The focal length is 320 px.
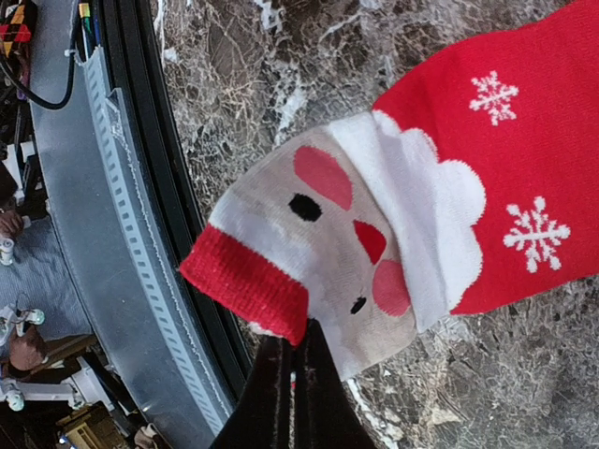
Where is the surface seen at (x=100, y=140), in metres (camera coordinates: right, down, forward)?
(-0.168, -0.075, 0.244)

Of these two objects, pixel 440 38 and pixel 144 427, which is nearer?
pixel 440 38

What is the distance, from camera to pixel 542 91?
0.061 m

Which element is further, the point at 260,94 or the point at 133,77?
the point at 133,77

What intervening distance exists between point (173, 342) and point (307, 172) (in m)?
0.252

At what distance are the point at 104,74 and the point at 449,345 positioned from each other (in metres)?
0.293

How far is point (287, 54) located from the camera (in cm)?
11.6

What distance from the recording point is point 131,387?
51.9 cm

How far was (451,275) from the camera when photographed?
91mm

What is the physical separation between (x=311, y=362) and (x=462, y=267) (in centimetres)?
5.9

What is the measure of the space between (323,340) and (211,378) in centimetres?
21.9

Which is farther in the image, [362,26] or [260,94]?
[260,94]

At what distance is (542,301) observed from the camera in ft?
0.275

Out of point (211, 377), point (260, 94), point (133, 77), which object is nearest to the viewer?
point (260, 94)

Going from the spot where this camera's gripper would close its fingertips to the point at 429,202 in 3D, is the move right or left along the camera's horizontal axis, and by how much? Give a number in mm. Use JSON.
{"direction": "right", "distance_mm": 39}

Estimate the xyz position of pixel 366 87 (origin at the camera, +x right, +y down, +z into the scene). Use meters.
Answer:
(0.026, -0.048, 0.102)

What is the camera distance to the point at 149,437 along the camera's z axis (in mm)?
531

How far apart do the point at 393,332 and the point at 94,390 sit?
0.993 metres

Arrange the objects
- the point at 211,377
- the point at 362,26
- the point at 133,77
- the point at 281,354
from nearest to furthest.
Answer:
the point at 281,354 < the point at 362,26 < the point at 133,77 < the point at 211,377

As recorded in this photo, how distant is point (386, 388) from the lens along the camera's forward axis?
0.453 ft

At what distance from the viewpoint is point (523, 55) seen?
0.061m

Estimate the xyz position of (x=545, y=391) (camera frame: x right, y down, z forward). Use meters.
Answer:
(0.101, 0.066, 0.088)

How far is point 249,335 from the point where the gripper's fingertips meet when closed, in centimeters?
12.2

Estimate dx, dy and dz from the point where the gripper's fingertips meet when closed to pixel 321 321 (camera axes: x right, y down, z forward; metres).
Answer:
(0.007, -0.005, 0.000)

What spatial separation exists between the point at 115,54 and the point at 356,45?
0.199 metres

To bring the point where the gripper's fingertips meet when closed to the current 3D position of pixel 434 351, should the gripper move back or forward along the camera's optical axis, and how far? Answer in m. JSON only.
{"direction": "forward", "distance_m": 0.035}

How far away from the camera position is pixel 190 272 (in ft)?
0.238
